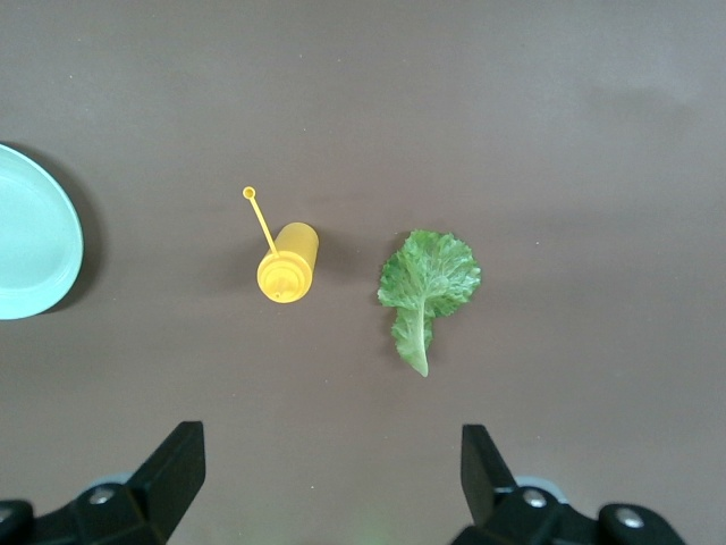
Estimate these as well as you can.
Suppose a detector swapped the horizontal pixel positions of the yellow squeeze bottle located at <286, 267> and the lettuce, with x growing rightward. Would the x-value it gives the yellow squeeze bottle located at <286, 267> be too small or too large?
too large
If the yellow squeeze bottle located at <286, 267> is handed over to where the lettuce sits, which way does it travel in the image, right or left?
right
